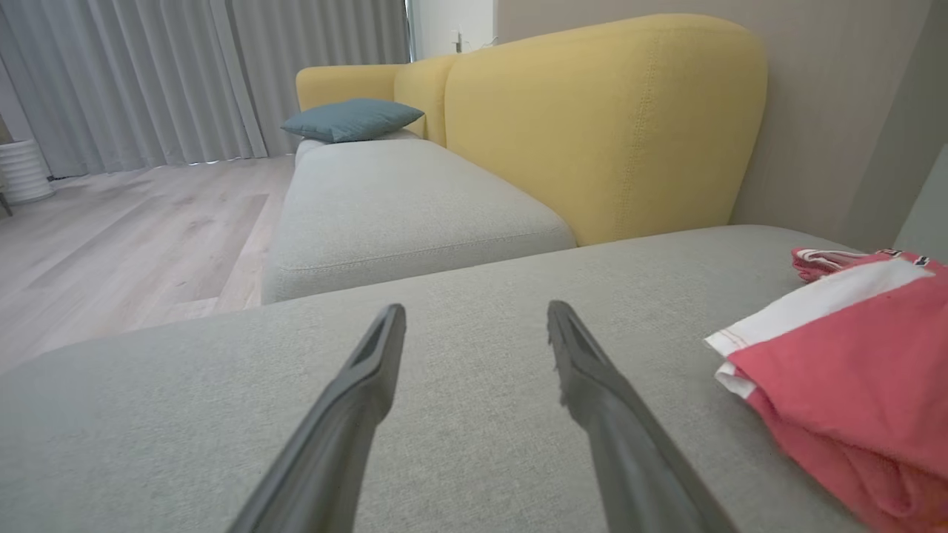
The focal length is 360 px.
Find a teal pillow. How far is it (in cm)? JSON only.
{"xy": [357, 119], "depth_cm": 151.6}
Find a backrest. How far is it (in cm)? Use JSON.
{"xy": [603, 112], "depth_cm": 62.0}
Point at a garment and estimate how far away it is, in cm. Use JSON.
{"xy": [834, 367], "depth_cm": 19.2}
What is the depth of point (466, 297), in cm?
37.7
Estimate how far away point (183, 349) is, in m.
0.322
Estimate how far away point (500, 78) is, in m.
0.982
